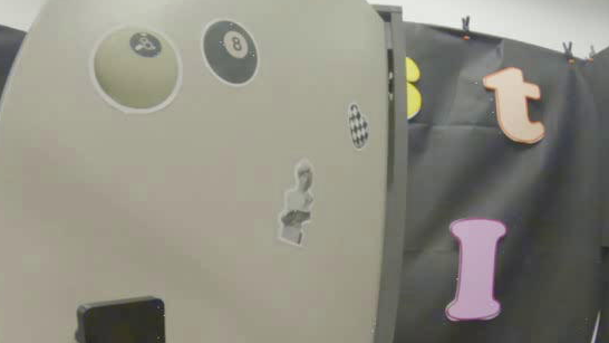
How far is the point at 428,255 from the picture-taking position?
0.857 metres

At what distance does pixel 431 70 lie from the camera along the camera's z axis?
968 millimetres

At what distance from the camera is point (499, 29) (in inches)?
38.09

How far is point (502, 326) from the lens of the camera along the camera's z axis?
2.511ft

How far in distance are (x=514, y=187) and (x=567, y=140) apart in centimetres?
25.8

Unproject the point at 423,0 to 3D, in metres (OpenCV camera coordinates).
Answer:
(0.394, -0.704, 1.051)

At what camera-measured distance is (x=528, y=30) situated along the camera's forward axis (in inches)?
37.34

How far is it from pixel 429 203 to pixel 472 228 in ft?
0.442

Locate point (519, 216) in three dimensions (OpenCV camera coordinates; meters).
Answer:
(0.569, 0.104, 0.827)

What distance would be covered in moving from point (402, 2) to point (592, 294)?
118.6cm

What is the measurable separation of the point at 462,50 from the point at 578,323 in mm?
968

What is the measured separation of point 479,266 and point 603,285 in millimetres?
425

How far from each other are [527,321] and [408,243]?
428 mm

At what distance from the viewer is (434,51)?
979 mm

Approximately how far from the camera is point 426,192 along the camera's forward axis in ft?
2.938

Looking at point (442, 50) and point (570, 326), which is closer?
point (570, 326)

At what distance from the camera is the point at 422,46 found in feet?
3.252

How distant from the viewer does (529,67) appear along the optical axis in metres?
0.903

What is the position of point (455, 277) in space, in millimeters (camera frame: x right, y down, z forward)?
(393, 295, 828)
